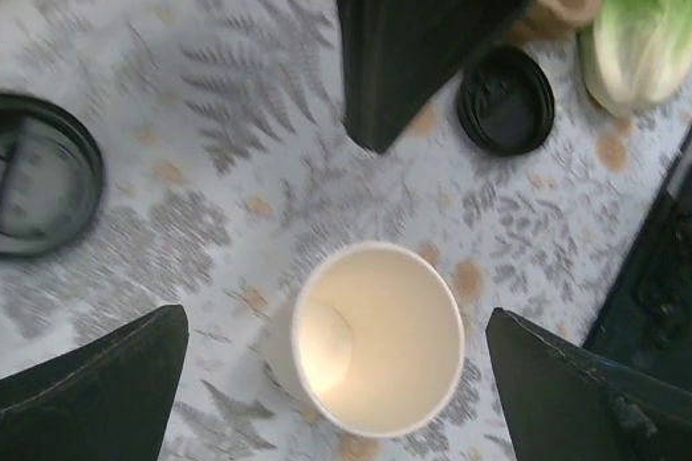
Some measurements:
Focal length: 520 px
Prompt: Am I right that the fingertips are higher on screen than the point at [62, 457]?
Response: Yes.

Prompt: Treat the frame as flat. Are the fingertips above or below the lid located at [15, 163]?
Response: In the frame, the fingertips are below the lid located at [15, 163].

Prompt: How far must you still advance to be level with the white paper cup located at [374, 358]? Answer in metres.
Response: About 0.072 m, forward only.

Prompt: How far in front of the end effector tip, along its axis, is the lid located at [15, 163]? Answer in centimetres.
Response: It's 14.3 cm.

